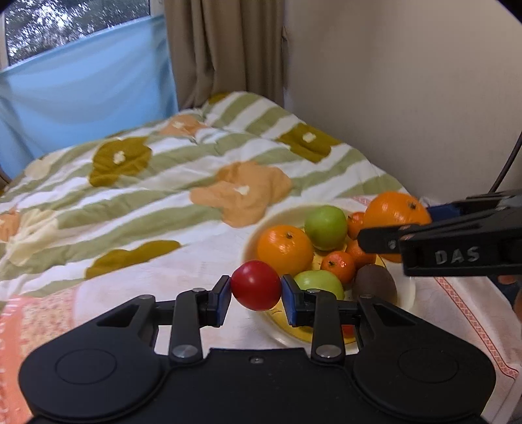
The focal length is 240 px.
Which direction should the kiwi @ [375, 287] be nudged, right or left, to bring it sideways toward the small red tomato @ [256, 284] in the picture? left
If a robot mixed up left and right and fetched what it thought was the left one of the kiwi @ [375, 287] and the small red tomato @ [256, 284] in this image, which would it bring, the small red tomato @ [256, 284] or the kiwi @ [375, 287]? the kiwi
